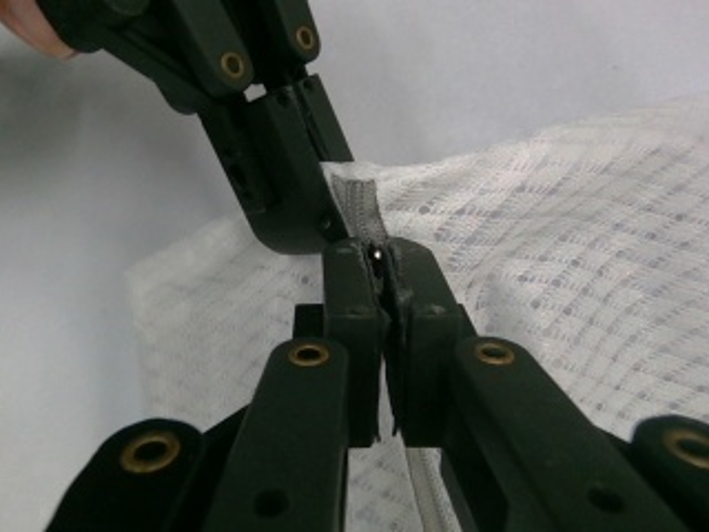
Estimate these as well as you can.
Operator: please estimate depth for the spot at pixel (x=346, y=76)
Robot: 19.4 cm
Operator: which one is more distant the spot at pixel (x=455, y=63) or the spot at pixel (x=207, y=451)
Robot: The spot at pixel (x=455, y=63)
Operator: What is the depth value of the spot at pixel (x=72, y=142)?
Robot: 19.2 cm
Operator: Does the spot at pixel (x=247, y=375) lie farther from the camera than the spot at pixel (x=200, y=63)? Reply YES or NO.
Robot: YES
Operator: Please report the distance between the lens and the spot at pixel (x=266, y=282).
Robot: 15.1 cm
